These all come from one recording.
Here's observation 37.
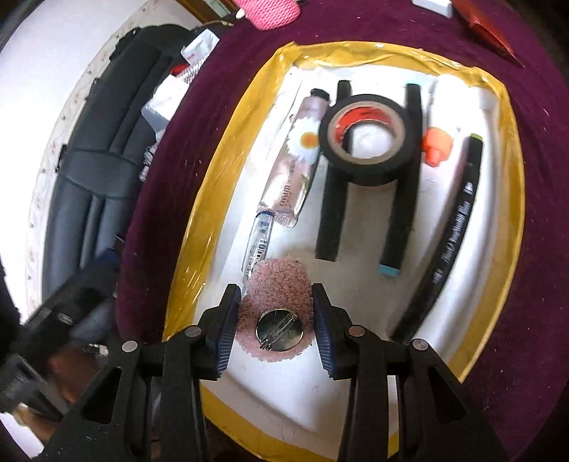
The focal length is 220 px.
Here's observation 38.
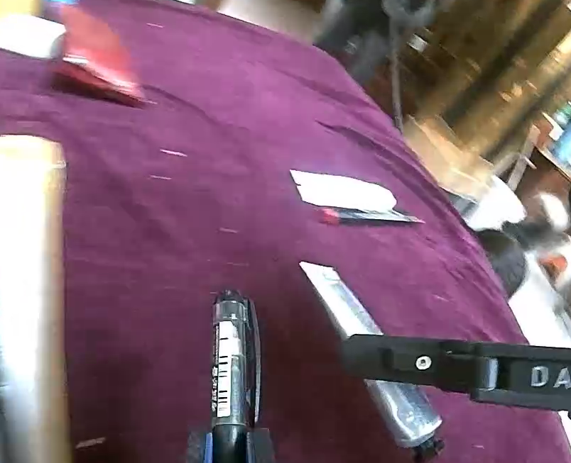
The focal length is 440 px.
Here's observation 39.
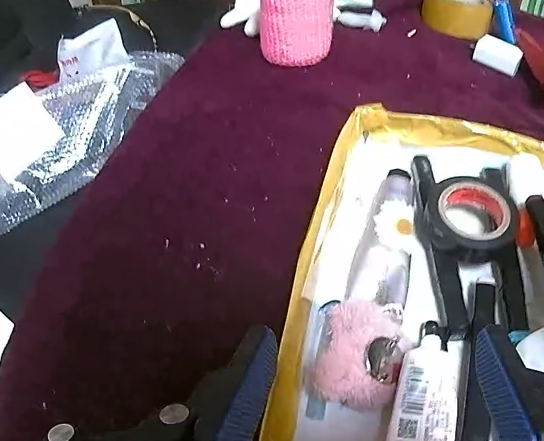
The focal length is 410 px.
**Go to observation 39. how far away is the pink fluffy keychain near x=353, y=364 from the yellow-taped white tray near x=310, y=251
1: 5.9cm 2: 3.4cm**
1

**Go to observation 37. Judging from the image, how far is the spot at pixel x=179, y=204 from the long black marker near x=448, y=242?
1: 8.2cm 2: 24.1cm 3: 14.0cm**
2

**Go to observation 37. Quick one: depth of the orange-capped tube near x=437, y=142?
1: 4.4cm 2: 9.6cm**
2

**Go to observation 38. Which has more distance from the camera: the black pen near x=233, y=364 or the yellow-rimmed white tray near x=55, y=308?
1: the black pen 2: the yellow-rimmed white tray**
2

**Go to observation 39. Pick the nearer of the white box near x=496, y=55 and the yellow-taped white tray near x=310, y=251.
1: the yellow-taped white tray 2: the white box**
1

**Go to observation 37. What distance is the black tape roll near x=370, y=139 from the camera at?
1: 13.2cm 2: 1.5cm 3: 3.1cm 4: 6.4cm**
1

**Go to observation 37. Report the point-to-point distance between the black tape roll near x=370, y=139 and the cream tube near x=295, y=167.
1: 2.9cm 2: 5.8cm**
2

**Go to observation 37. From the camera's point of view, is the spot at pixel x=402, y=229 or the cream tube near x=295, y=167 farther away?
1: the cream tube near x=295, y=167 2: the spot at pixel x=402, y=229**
1

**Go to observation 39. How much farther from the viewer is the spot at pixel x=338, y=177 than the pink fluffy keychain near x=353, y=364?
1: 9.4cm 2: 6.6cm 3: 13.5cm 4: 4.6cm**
2

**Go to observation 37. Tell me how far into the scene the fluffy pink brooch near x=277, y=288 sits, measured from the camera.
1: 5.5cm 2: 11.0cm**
2

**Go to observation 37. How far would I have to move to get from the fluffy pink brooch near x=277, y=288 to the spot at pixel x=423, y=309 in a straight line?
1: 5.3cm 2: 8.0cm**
2

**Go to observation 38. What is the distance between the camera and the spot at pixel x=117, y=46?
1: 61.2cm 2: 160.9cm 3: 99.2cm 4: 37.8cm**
4

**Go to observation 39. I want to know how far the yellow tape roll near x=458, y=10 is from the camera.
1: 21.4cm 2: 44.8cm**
2

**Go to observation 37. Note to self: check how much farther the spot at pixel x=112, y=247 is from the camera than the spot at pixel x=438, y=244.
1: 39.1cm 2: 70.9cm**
2

